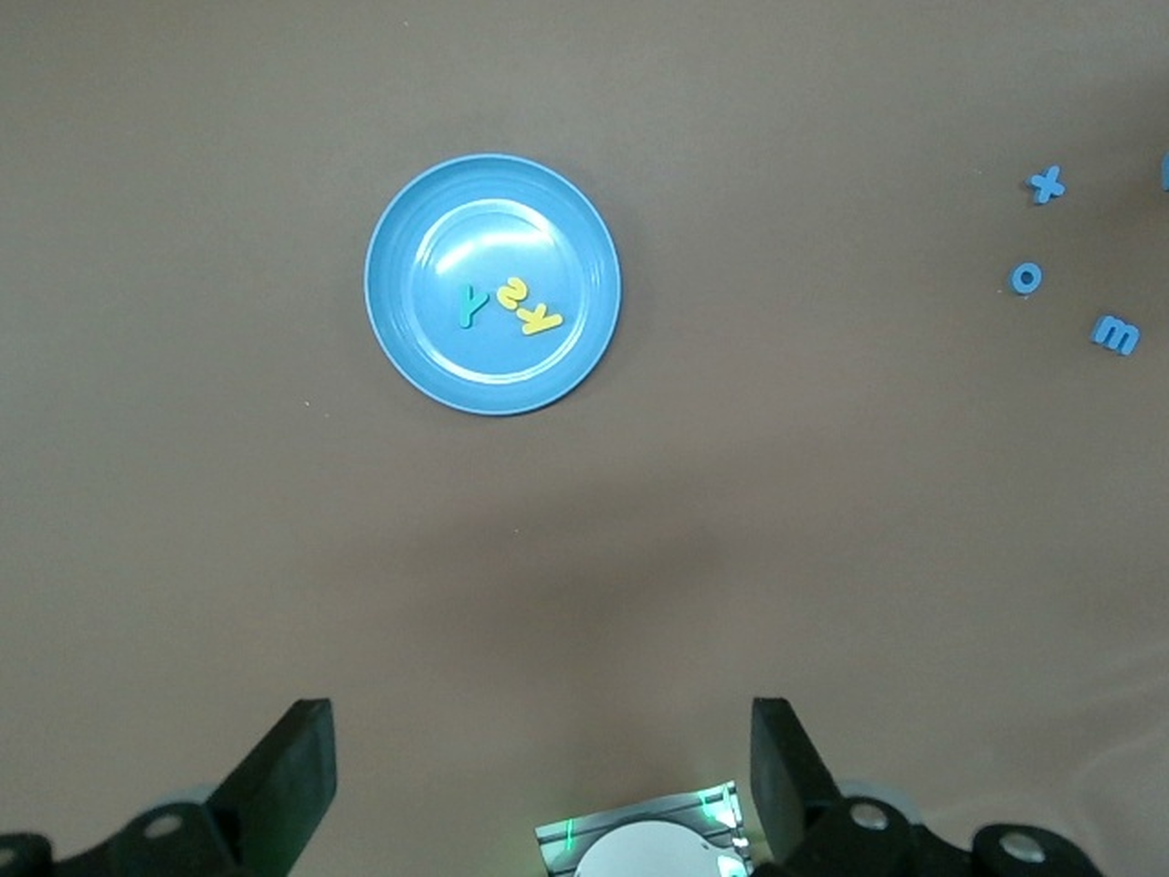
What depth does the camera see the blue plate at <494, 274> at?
From where the picture was taken, the blue plate at <494, 274> is about 56.2 centimetres away.
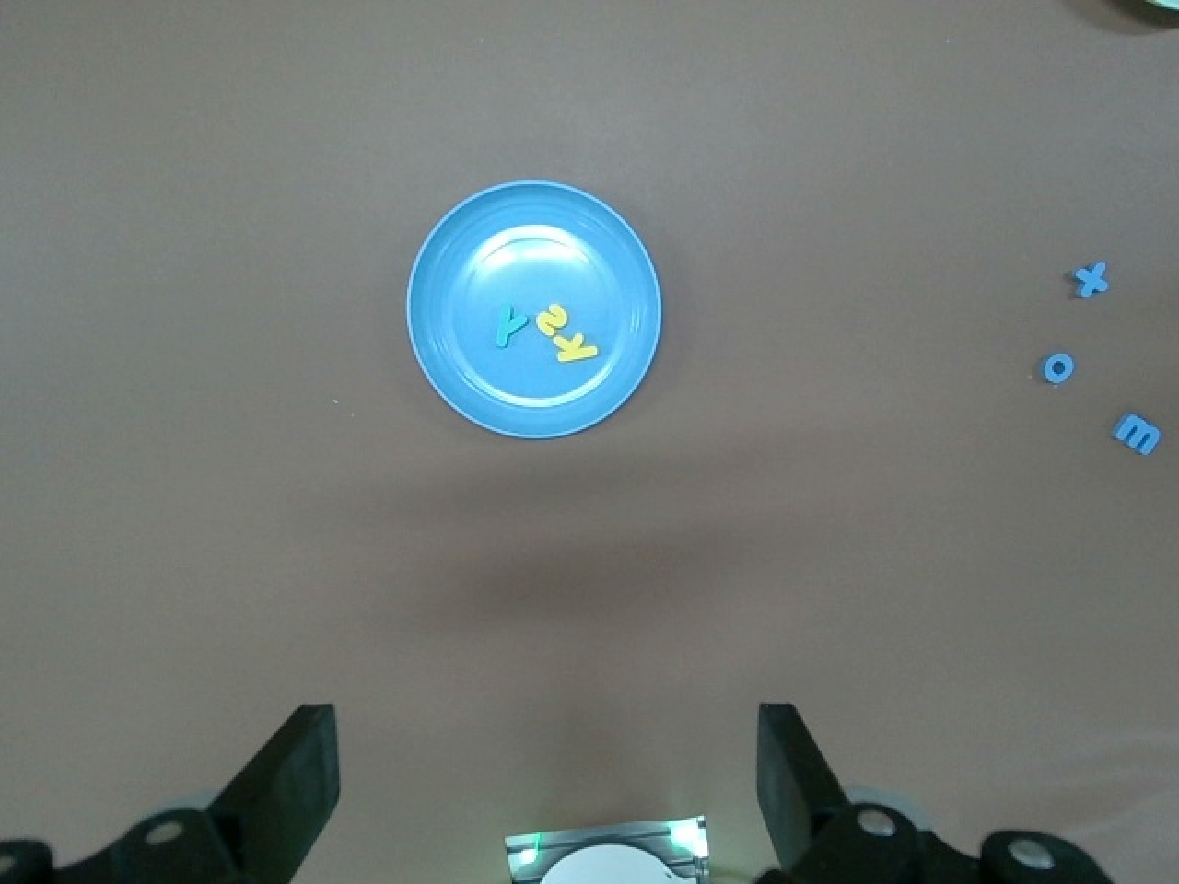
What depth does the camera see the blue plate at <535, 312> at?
From where the picture was taken, the blue plate at <535, 312> is about 57.2 centimetres away.
